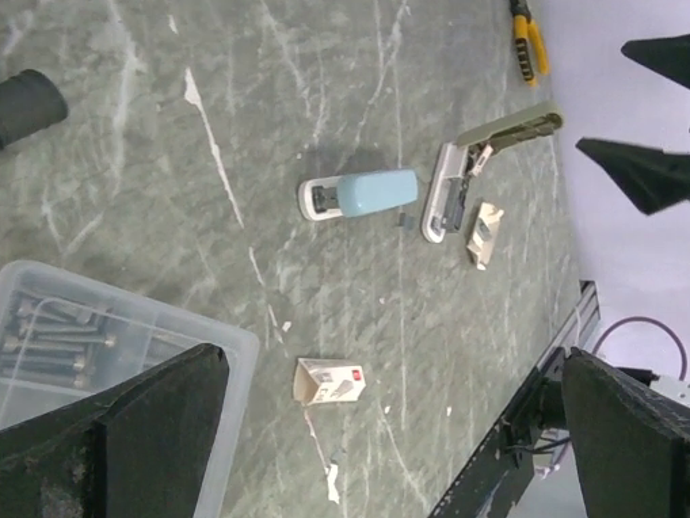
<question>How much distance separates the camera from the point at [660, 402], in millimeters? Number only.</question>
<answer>98</answer>
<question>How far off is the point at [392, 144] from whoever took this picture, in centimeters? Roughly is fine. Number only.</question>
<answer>52</answer>
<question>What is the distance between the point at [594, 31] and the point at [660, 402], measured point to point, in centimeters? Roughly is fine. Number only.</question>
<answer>86</answer>
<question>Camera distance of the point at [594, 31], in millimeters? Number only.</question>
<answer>817</answer>
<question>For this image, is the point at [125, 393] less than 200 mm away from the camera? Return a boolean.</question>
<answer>True</answer>
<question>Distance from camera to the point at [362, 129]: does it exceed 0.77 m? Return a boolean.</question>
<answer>False</answer>
